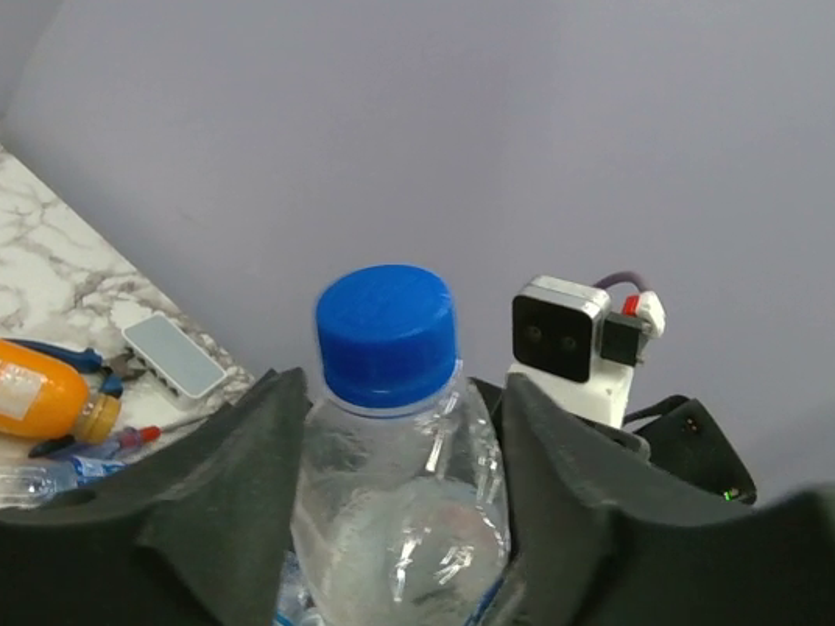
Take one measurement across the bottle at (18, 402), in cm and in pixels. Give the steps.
Physical span: about 6.2 cm
Edge pixels: (10, 433), (33, 351)
Span in pixels = sqrt((33 - 10)^2 + (433 - 351)^2) = 85 px
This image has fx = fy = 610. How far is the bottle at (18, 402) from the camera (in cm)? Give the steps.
Depth = focal length * physical span / span in pixels = 610 * 6.2 / 85 = 44.5 cm
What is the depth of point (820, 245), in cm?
60.2
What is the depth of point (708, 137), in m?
0.594
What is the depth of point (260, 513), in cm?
11.1
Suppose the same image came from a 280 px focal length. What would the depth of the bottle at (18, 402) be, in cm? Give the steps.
Depth = focal length * physical span / span in pixels = 280 * 6.2 / 85 = 20.4 cm
